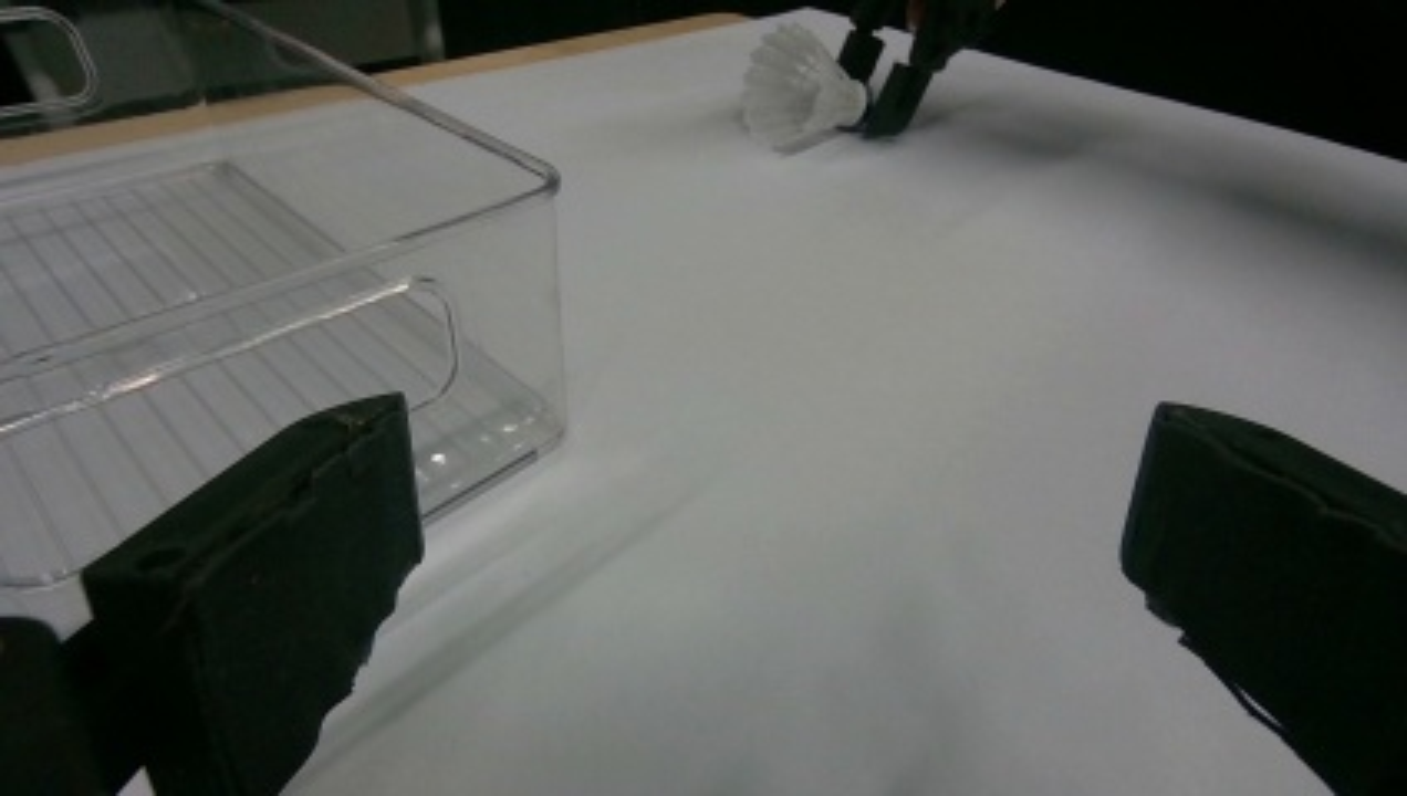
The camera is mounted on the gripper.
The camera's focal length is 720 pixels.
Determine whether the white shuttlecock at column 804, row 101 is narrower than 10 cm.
Yes
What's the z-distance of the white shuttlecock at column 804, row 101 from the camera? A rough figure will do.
About 40 cm
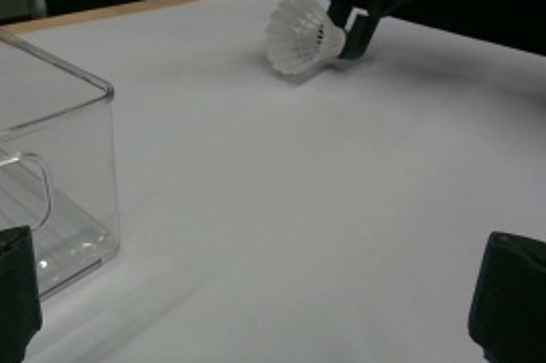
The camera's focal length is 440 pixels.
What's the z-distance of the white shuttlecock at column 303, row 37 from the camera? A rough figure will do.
About 38 cm
